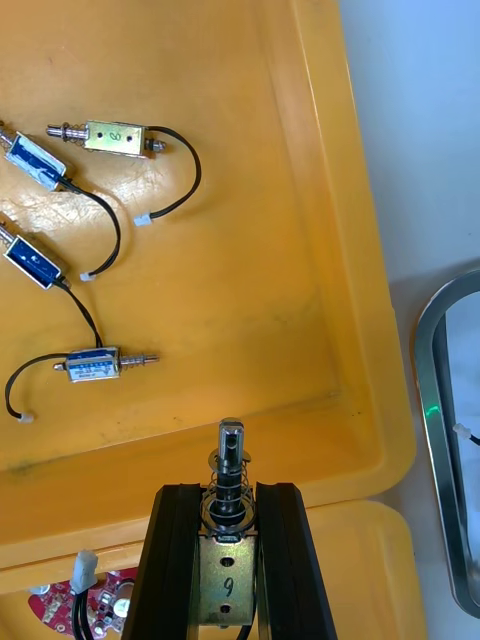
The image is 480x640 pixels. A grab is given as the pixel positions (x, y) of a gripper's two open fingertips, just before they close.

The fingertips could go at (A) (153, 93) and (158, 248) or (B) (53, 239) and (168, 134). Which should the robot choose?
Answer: A

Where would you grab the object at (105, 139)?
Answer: [[81, 97], [196, 215]]

